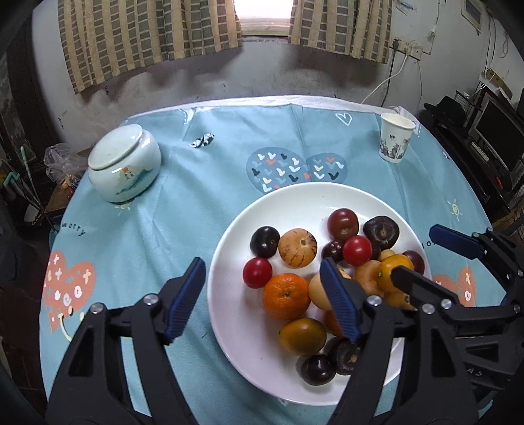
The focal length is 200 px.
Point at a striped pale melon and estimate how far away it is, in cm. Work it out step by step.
Position in the image: (297, 247)
Edges: (289, 230), (306, 266)
Apparent span = sqrt((306 - 289)**2 + (266 - 230)**2) = 40 px
Physical span ~ 4.1 cm
Distance = focal length * physical span / apparent span = 200 * 4.1 / 40 = 20.5 cm
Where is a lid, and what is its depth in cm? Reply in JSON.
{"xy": [116, 146], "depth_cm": 23.4}
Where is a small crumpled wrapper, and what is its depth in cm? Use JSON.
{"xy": [201, 141], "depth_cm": 35.3}
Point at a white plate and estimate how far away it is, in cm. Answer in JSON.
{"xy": [295, 203], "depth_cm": 24.7}
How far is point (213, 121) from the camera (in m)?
0.394
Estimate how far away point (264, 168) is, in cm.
31.6
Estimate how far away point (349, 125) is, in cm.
39.1
